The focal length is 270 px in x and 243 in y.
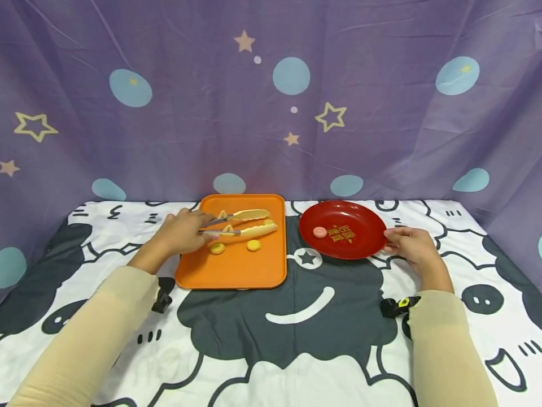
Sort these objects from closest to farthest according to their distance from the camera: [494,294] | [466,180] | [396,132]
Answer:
1. [494,294]
2. [396,132]
3. [466,180]

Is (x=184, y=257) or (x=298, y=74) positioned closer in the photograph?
(x=298, y=74)

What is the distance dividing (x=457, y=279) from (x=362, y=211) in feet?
0.78

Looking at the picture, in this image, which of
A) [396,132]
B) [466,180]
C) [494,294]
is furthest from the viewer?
[466,180]

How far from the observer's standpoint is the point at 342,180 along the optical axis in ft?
2.24

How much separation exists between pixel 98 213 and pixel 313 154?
0.56 m

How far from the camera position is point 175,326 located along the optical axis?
1.514 feet

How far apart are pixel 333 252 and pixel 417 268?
6.60 inches

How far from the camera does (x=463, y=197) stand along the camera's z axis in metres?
0.70

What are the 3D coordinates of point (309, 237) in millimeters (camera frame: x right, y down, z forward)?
(88, 88, 615)

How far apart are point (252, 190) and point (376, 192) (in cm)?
34.0

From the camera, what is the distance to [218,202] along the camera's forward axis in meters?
0.70

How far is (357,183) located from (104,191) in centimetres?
65.6

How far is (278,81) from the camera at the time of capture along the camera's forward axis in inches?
20.50

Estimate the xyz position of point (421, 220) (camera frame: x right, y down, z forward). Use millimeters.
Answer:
(375, 48, 653)

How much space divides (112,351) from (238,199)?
44.0 centimetres

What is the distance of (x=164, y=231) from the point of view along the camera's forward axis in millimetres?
490

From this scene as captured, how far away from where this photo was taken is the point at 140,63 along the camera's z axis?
0.48m

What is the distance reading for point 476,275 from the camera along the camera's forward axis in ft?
1.73

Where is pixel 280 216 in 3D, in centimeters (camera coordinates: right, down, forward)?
(2.3, 3.6, 66.8)

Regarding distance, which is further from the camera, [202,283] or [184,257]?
[184,257]

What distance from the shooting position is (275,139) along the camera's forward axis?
2.013 ft

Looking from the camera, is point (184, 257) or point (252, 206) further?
point (252, 206)
